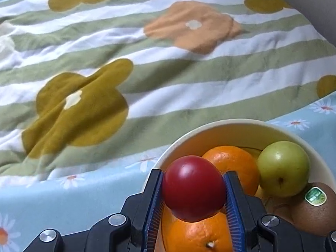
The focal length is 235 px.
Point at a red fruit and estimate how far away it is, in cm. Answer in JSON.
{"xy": [193, 188], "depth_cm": 10.1}
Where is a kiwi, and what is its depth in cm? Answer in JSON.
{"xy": [317, 210], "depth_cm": 17.7}
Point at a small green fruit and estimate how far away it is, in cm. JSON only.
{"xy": [283, 169], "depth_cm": 19.2}
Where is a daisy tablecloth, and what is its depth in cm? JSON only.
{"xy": [16, 215], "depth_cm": 17.6}
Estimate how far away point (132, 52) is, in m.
0.563
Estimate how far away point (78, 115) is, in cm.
43.8
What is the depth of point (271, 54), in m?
0.635
